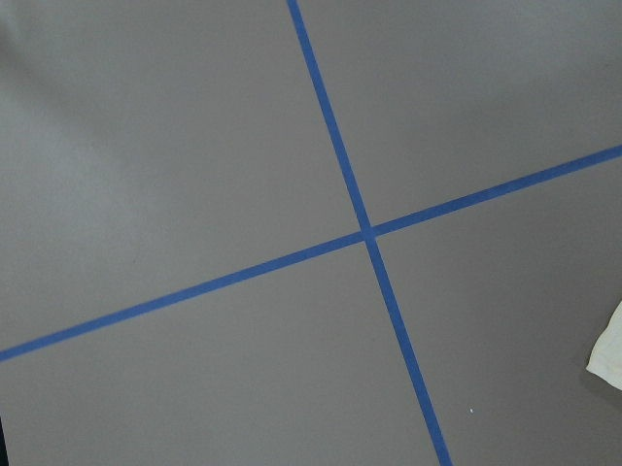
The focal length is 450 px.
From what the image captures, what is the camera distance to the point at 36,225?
472mm

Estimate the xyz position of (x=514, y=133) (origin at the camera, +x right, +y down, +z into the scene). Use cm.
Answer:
(19.0, -9.6, 42.3)

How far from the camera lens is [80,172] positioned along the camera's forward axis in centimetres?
47.5

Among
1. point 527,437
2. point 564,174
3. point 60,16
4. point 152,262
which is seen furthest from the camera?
point 60,16

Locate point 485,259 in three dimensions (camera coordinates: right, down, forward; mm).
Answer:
(157, 22, 409)

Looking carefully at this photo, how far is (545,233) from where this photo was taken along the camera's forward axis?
40.6 cm

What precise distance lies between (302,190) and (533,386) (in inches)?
10.61

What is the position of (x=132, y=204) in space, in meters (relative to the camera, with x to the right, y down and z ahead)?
(-0.183, -0.032, 0.462)

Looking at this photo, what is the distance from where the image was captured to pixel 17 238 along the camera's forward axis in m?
0.473

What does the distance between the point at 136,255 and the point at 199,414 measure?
165mm

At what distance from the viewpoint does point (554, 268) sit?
40.0cm

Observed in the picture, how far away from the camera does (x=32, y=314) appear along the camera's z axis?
0.458 meters

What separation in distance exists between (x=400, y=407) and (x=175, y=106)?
1.211 feet

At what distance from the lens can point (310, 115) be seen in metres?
0.451

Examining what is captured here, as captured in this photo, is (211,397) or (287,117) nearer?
(211,397)

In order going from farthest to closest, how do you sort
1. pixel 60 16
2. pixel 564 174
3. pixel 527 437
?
pixel 60 16
pixel 564 174
pixel 527 437

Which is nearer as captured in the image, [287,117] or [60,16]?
[287,117]

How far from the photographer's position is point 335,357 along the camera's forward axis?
412 millimetres

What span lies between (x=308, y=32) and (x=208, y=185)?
0.189 meters

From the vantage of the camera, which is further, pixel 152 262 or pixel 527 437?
pixel 152 262

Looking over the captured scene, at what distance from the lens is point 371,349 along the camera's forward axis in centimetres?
40.9

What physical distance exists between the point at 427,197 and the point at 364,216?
60 millimetres

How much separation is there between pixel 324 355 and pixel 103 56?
39.6cm
